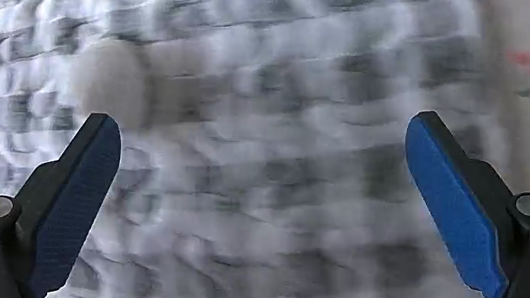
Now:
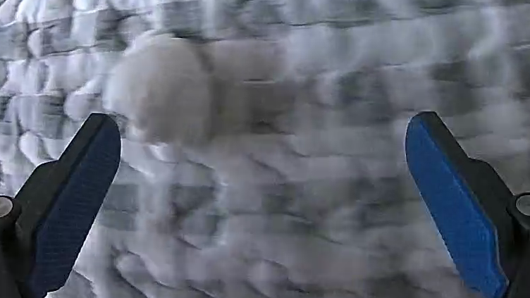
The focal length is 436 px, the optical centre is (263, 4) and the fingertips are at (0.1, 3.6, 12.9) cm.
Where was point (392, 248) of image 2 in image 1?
[307, 226]
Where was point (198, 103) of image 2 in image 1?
[135, 97]
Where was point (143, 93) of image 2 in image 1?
[88, 88]
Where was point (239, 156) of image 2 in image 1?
[171, 142]
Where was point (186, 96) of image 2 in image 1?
[125, 91]
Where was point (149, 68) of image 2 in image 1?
[93, 67]
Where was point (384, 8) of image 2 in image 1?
[297, 8]
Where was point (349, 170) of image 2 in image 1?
[266, 153]
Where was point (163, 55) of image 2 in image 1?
[106, 55]
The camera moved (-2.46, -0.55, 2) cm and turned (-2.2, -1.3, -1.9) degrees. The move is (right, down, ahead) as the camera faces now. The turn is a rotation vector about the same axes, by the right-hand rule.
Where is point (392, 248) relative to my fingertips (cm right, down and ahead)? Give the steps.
Same point in image 1: (307, 226)
Lens distortion: too large to triangulate
Estimated depth ≈ 11.8 cm
Right of the camera ≈ 4.1 cm
Down from the camera ≈ 7.7 cm
Offset = (right, down, depth) - fingertips = (4.1, 7.7, 11.8) - (0.1, 3.6, 12.9) = (4.0, 4.1, -1.1) cm
Is that point where the fingertips would close? no
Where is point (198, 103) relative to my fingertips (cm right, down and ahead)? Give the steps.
Same point in image 1: (135, 97)
Lens distortion: too large to triangulate
Estimated depth ≈ 14.0 cm
Right of the camera ≈ -2.2 cm
Down from the camera ≈ 3.3 cm
Offset = (right, down, depth) - fingertips = (-2.2, 3.3, 14.0) - (0.1, 3.6, 12.9) = (-2.3, -0.3, 1.1) cm
Is that point where the fingertips would close? maybe
